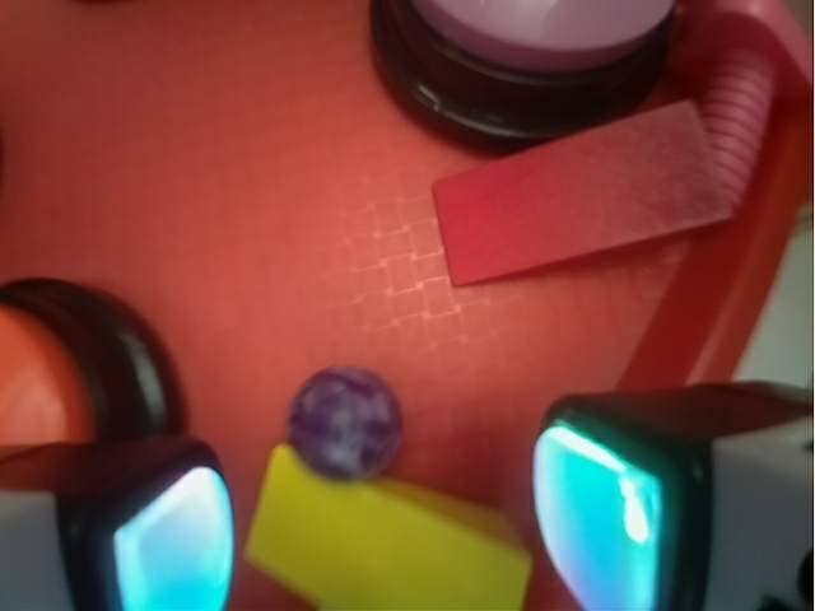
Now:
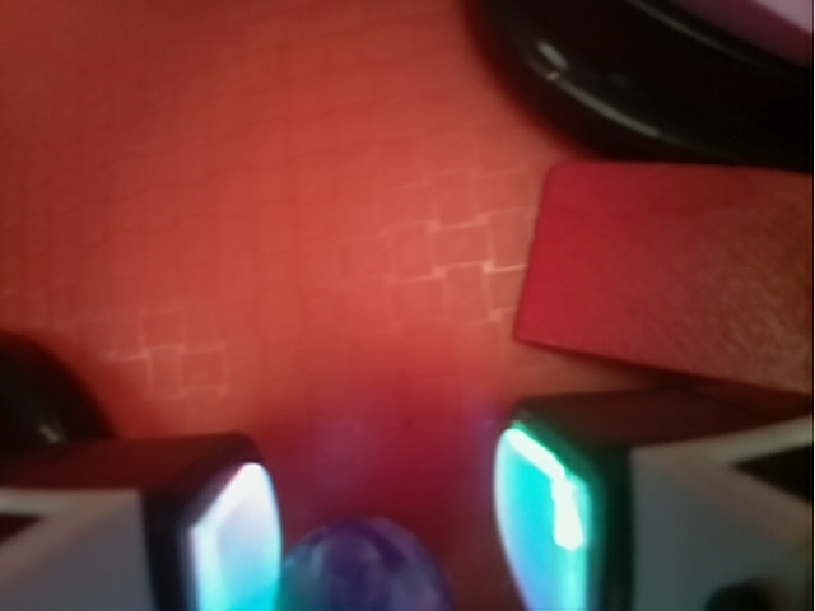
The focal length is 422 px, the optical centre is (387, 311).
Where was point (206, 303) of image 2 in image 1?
[228, 269]
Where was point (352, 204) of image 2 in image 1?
[324, 196]
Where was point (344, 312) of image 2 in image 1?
[325, 266]
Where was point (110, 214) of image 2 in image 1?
[150, 215]
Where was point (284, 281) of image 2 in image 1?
[282, 250]
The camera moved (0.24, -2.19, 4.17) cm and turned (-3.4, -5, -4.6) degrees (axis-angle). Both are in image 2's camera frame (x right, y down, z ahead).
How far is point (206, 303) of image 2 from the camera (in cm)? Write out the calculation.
Match in image 1: (228, 269)
Lens distortion: small
Corrected for the turn = (228, 269) rotated by (3.4, 5, 4.6) degrees = (272, 234)
Disparity in y = 234 - 303 = -69 px
Pixels from centre = 234 - 311 = -77 px
Depth = (focal length * move down - pixels from centre * move ahead) / disparity = (422 * (-2.19) - (-77) * 4.17) / (-69) = (-924.18 - (-321.09)) / (-69) = -603.09 / (-69) = 8.7 cm
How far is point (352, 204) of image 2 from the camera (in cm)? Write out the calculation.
Match in image 1: (324, 196)
Lens distortion: small
Corrected for the turn = (324, 196) rotated by (3.4, 5, 4.6) degrees = (371, 166)
Disparity in y = 166 - 204 = -38 px
Pixels from centre = 166 - 311 = -145 px
Depth = (focal length * move down - pixels from centre * move ahead) / disparity = (422 * (-2.19) - (-145) * 4.17) / (-38) = (-924.18 - (-604.65)) / (-38) = -319.53 / (-38) = 8.4 cm
